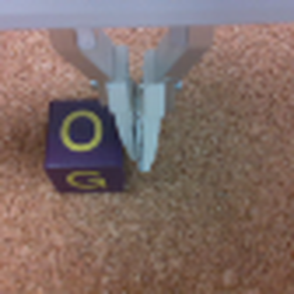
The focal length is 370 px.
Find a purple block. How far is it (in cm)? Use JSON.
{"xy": [85, 152], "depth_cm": 15.7}
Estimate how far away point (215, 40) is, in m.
0.239
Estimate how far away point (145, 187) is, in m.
0.195
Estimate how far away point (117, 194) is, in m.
0.193
